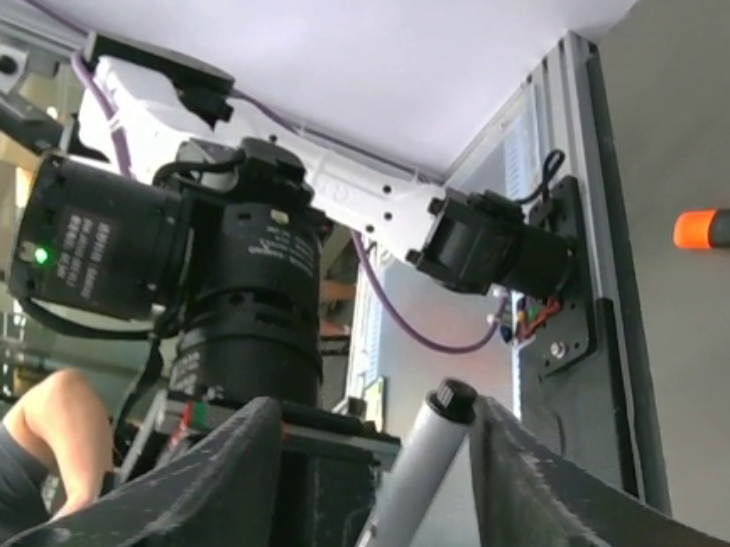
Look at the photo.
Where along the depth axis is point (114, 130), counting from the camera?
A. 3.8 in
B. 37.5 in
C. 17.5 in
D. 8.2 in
C.
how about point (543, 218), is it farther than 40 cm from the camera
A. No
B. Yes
B.
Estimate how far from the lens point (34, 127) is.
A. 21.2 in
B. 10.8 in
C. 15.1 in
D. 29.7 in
D.
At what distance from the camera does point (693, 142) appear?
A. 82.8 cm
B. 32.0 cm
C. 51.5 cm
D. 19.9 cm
C.
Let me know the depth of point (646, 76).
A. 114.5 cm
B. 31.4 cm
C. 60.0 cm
C.
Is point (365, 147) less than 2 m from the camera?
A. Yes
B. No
A.
